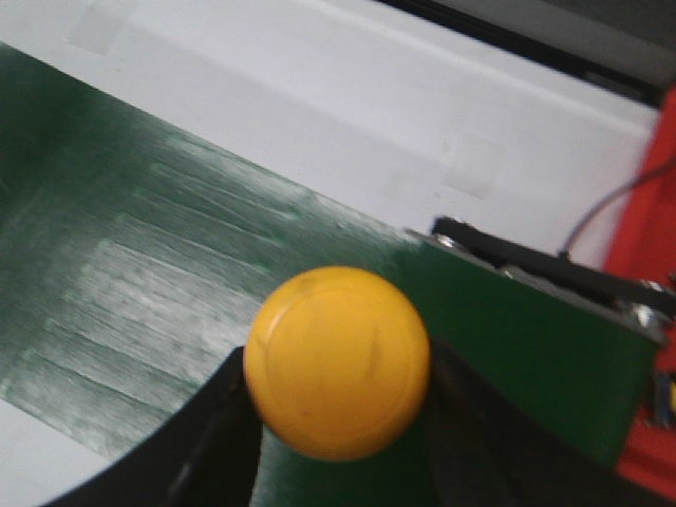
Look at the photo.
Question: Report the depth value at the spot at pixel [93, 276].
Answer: 0.241 metres.

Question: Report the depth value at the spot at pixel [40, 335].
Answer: 0.233 metres.

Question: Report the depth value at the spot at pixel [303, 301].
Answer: 0.102 metres.

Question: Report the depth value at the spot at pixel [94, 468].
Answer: 0.285 metres.

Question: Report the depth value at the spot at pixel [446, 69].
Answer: 0.356 metres.

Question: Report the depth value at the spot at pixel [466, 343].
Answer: 0.232 metres.

